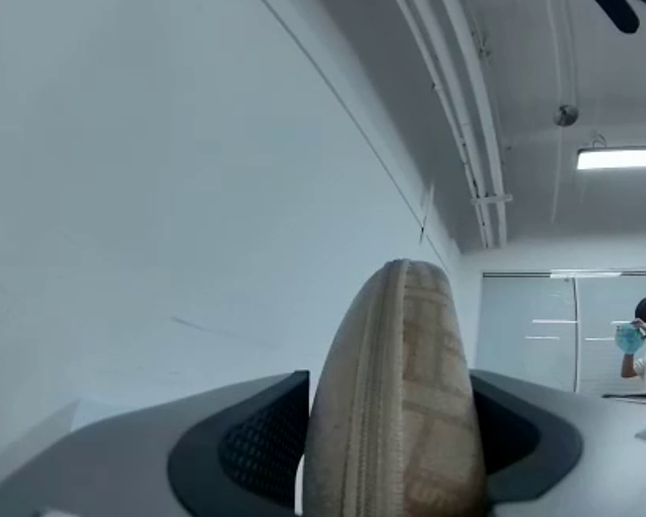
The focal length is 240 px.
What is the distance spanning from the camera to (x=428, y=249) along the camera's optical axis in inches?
68.70

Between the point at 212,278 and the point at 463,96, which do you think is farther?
the point at 463,96

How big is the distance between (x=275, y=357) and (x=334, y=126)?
37.12 inches

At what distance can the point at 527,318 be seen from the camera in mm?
1827

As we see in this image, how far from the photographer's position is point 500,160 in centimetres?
147.8

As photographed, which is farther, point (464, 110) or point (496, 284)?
point (496, 284)

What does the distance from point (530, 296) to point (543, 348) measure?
1.866 ft

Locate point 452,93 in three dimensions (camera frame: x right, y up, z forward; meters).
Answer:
(0.752, 1.047, 1.148)

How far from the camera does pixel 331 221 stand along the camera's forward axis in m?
0.949

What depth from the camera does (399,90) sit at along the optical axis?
58.84 inches

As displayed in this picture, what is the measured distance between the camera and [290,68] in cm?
77.4

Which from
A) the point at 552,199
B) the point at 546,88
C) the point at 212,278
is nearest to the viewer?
the point at 212,278

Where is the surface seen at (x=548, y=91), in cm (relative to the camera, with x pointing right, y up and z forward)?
(194.3, 158.1, 127.5)

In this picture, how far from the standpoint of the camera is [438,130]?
2027 millimetres

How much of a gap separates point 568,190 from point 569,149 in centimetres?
67.3

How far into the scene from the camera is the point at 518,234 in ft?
7.268

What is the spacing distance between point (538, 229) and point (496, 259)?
65.9 cm
